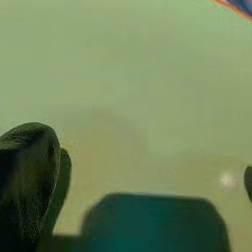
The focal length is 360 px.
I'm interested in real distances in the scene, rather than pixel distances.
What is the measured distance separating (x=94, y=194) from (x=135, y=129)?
30 millimetres

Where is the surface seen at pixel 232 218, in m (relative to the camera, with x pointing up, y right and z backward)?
(-0.029, 0.034, -0.112)

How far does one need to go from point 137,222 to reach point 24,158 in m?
0.043

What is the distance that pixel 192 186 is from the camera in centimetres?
11.7

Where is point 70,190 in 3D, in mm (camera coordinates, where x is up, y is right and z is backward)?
(-19, -17, -108)

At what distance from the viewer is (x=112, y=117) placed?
12.9cm

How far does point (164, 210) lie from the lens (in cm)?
11.0

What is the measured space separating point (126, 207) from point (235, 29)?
12.6cm

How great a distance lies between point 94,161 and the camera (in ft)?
0.380

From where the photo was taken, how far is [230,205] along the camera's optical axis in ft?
0.375

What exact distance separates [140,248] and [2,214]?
47 millimetres

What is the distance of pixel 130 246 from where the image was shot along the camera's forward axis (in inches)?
4.01

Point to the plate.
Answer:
[87,74]

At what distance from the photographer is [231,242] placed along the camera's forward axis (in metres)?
0.107

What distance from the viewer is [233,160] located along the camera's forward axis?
12.6cm
